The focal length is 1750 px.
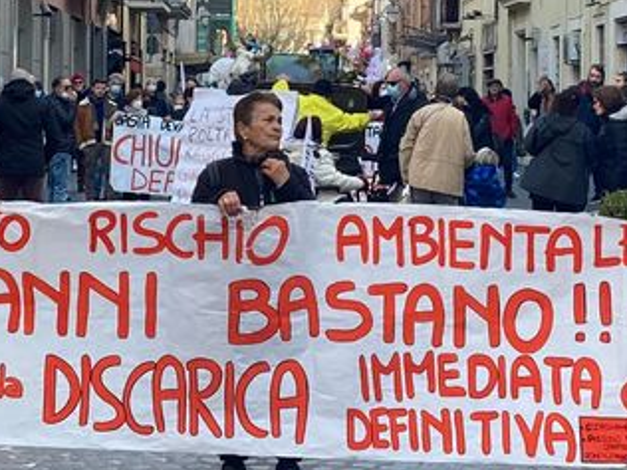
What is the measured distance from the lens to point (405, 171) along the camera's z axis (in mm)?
15553

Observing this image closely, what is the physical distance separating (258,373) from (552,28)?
100 feet

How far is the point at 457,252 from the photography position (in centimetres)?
711

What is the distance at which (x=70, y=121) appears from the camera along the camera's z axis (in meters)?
21.3

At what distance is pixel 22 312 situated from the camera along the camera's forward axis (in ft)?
23.3

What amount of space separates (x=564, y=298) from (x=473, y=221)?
48 centimetres

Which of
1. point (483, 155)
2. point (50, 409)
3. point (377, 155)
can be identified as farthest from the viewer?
point (377, 155)

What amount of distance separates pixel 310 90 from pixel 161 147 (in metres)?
4.25

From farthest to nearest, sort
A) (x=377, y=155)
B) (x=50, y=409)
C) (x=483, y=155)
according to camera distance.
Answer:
(x=377, y=155)
(x=483, y=155)
(x=50, y=409)

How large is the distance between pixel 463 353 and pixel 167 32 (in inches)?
2684

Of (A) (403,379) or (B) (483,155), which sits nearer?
(A) (403,379)

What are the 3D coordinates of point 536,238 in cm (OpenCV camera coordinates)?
(90, 2, 711)

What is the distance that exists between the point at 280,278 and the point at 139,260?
1.90 feet

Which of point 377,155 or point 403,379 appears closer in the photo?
point 403,379

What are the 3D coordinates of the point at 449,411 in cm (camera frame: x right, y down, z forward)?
(54, 70, 705)

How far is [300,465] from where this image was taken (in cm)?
791

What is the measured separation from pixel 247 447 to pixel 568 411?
129 centimetres

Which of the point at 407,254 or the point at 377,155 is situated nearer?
the point at 407,254

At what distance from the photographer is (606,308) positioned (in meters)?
7.06

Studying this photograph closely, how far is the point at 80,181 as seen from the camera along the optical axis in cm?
2516

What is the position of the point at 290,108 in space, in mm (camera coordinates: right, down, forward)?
(-229, -1277, 17551)

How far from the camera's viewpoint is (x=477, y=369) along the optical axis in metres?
7.06

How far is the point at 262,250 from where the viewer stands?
23.4 feet
